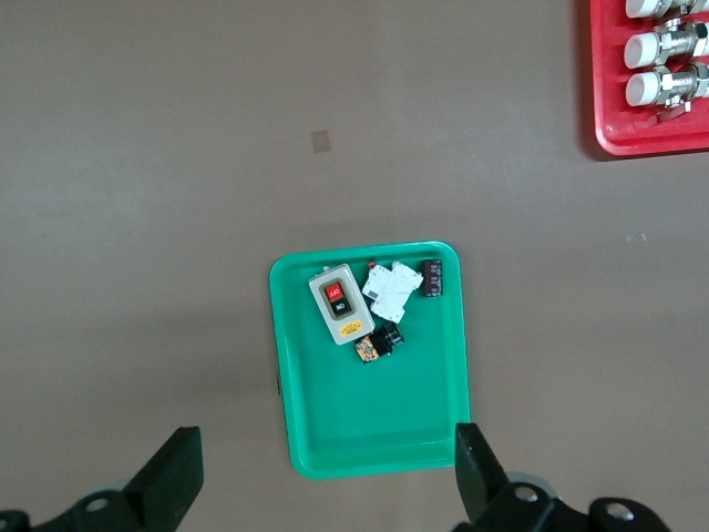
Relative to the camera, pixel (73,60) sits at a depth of 0.581 m.
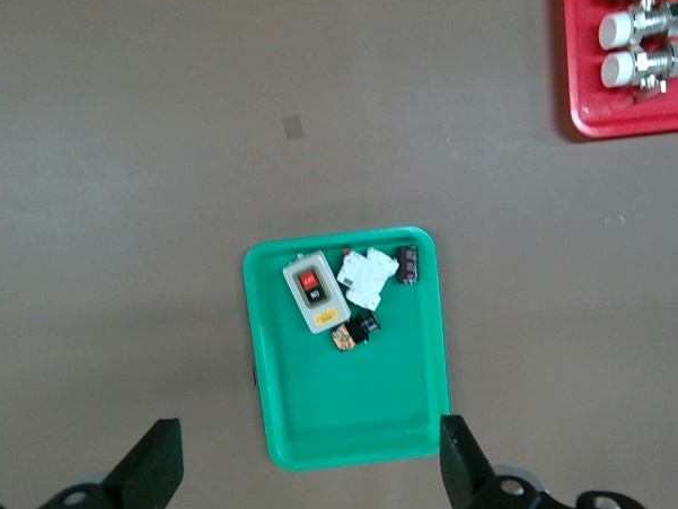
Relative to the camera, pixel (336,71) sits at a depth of 0.597 m.
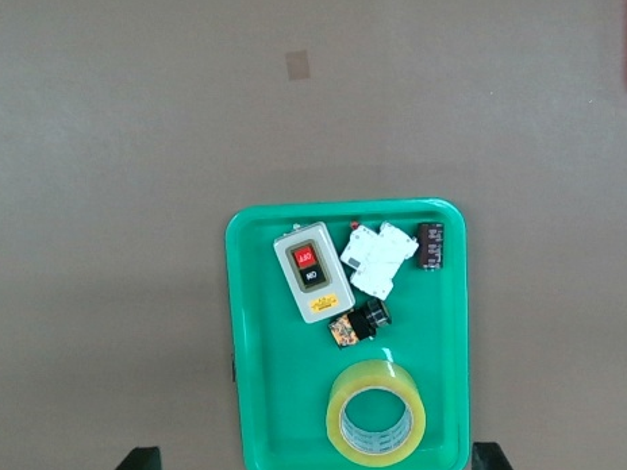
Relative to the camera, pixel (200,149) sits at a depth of 0.604 m.
